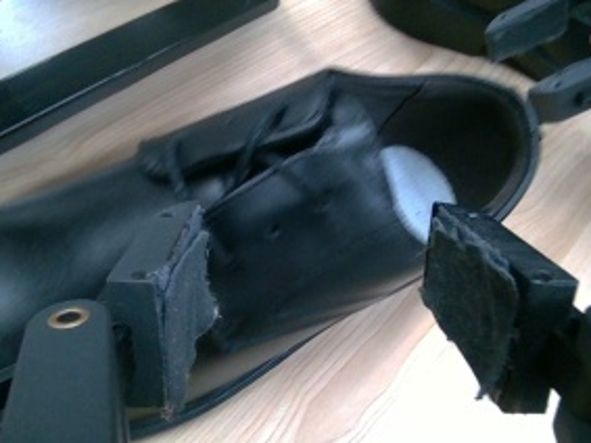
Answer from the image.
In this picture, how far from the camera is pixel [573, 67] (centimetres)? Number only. 21.2
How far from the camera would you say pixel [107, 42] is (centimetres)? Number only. 24.3
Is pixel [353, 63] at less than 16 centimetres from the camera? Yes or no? no
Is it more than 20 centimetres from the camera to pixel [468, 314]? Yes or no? no
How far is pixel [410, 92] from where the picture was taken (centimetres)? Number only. 19.0
